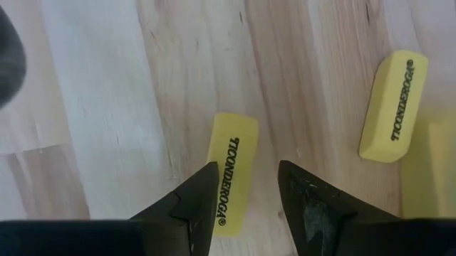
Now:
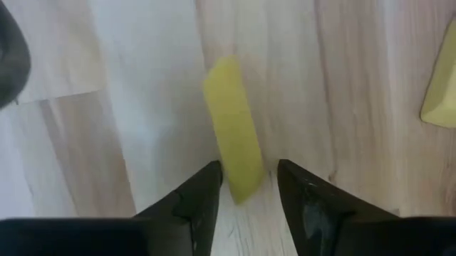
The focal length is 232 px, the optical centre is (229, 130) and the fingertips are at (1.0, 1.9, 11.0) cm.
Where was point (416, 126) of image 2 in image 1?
[355, 163]
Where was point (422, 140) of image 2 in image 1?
[362, 174]
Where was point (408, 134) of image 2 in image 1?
[350, 170]
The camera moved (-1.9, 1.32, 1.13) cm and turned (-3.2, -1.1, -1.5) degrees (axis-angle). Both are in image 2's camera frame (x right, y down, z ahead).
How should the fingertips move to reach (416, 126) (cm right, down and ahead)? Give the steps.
Same point in image 1: (355, 163)
Lens distortion: small
Without the rotation = (355, 163) rotated by (3.2, 1.1, 1.5) degrees = (359, 154)
Parallax in x = 359 - 416 = -57 px
Pixels from centre = 359 - 229 = 130 px
Depth = (focal length · move right - pixels from centre · move ahead) / parallax = (232 · (-1.9) - 130 · 1.13) / (-57) = (-440.8 - 146.9) / (-57) = -587.7 / (-57) = 10.3 cm
Right of the camera = (x - centre x) · depth / focal length = (416 - 229) · 10.3 / 232 = 8.3 cm
Down from the camera = (y - centre y) · depth / focal length = (126 - 130) · 10.3 / 232 = -0.2 cm
Offset = (right, down, depth) - fingertips = (8.3, -0.2, 10.3) - (1.0, 1.9, 11.0) = (7.3, -2.1, -0.7) cm
Between the fingers? no
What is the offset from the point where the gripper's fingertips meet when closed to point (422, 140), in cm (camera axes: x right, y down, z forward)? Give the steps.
Same point in image 1: (362, 174)
Lens distortion: small
Without the rotation = (362, 174) rotated by (3.2, 1.1, 1.5) degrees = (366, 165)
Parallax in x = 366 - 422 = -56 px
Pixels from centre = 366 - 229 = 137 px
Depth = (focal length · move right - pixels from centre · move ahead) / parallax = (232 · (-1.9) - 137 · 1.13) / (-56) = (-440.8 - 154.81) / (-56) = -595.61 / (-56) = 10.6 cm
Right of the camera = (x - centre x) · depth / focal length = (422 - 229) · 10.6 / 232 = 8.8 cm
Down from the camera = (y - centre y) · depth / focal length = (140 - 130) · 10.6 / 232 = 0.5 cm
Offset = (right, down, depth) - fingertips = (8.8, 0.5, 10.6) - (1.0, 1.9, 11.0) = (7.8, -1.4, -0.4) cm
Between the fingers? no
